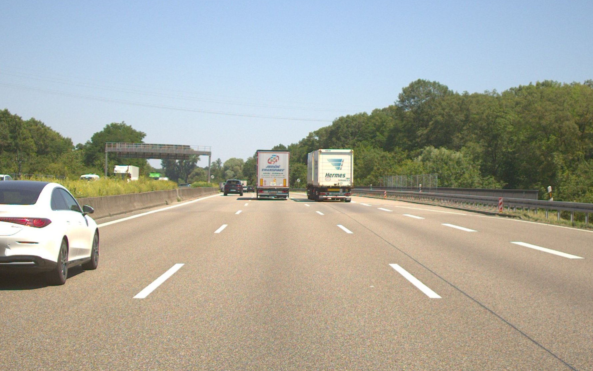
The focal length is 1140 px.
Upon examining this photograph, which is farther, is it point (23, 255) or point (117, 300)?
point (117, 300)

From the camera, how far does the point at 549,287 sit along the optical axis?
16.0 meters

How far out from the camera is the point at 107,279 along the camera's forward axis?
17388 millimetres

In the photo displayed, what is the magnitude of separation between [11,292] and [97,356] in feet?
19.2

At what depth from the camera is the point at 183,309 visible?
44.0 ft

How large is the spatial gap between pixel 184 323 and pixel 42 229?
306cm

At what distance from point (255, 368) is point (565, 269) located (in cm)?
1160

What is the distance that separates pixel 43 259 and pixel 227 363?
5.55 m

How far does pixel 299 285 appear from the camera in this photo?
54.0 feet

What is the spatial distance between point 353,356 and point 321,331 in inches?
62.7

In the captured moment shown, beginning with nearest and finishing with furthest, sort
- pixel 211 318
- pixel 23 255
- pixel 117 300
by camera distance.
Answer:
1. pixel 211 318
2. pixel 23 255
3. pixel 117 300

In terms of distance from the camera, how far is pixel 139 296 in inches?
586

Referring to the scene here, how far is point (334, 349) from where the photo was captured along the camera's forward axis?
10403 mm

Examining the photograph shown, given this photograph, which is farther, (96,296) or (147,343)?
(96,296)

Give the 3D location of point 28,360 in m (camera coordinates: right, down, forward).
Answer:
(-2.25, 1.45, 9.58)

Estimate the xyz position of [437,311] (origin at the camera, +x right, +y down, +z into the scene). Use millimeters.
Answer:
(1639, 1456, 13268)

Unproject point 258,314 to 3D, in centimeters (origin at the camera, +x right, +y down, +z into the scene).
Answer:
(-43, 146, 1302)

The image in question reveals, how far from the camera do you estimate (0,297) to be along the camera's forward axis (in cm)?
1470

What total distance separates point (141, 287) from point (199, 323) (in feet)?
13.4

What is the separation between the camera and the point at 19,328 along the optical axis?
1165cm

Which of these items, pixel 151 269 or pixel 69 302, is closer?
pixel 69 302

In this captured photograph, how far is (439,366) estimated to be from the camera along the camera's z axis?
9.33 metres

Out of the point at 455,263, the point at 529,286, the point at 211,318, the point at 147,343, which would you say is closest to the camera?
the point at 147,343
